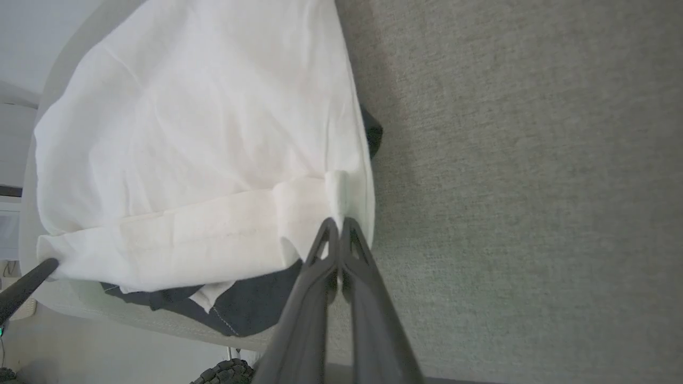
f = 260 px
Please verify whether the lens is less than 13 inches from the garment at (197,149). yes
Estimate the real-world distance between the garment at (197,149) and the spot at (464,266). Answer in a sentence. Measured in 3D, the distance from the garment at (197,149) to the spot at (464,266) is 5.7 inches.
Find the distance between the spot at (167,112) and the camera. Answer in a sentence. The camera's distance to the spot at (167,112) comes out to 5.8 inches.
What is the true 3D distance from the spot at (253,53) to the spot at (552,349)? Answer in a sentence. Taking depth into account, the spot at (253,53) and the spot at (552,349) are 7.2 inches apart.
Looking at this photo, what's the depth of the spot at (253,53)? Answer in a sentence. The spot at (253,53) sits 4.9 inches from the camera.
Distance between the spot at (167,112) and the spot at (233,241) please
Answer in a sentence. As the crow flies, the spot at (167,112) to the spot at (233,241) is 3.4 inches.
